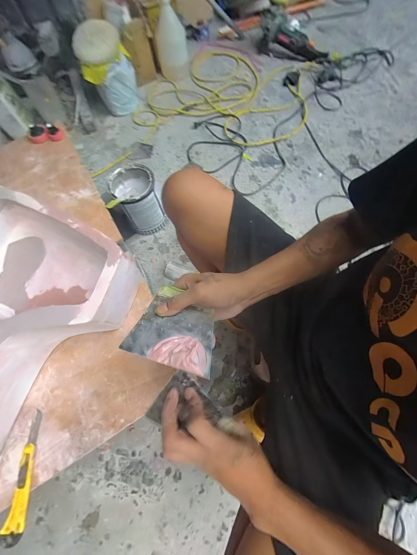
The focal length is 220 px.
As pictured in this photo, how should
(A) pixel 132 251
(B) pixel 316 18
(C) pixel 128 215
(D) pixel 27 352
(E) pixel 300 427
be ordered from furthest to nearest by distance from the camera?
(B) pixel 316 18
(A) pixel 132 251
(C) pixel 128 215
(D) pixel 27 352
(E) pixel 300 427

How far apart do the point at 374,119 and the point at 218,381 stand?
1348 mm

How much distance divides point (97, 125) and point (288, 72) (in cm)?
99.4

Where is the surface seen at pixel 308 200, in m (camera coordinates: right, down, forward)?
(0.412, -0.317, 0.913)

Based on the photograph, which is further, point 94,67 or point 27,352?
point 94,67

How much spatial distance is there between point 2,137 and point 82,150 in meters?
0.384

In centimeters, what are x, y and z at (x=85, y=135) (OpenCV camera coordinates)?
(-60.0, -69.3, 107.9)

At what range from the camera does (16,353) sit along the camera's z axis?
406 millimetres

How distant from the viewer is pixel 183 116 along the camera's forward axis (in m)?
1.069

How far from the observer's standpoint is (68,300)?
479 millimetres

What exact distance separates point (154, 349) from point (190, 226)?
0.764ft

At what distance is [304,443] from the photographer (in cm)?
35.3

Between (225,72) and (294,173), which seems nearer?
(294,173)

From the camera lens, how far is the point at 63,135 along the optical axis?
709mm

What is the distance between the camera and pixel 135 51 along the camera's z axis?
1021 mm

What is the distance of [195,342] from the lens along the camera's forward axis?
27.8 centimetres

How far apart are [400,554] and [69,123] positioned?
1615mm

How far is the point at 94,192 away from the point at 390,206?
68.6 cm

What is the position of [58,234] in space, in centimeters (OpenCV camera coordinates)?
(-36.2, -10.3, 53.5)

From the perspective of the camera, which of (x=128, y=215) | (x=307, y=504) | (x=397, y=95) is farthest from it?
(x=397, y=95)

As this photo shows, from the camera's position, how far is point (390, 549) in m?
0.249

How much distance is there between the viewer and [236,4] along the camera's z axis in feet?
3.676

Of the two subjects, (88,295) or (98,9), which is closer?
(88,295)
